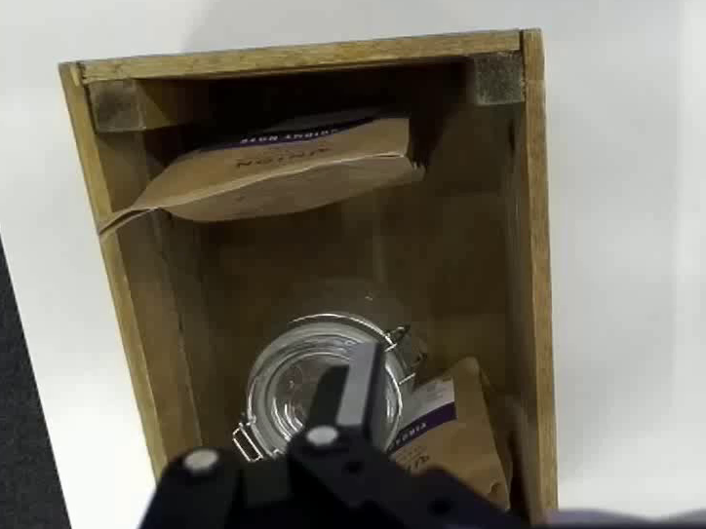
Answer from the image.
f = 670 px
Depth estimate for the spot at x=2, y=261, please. About 133.3 centimetres.
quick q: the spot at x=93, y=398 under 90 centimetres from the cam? Yep.
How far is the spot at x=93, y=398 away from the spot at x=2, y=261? About 93.2 centimetres.
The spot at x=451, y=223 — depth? About 45.9 centimetres.
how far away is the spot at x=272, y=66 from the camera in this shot About 31.3 centimetres.
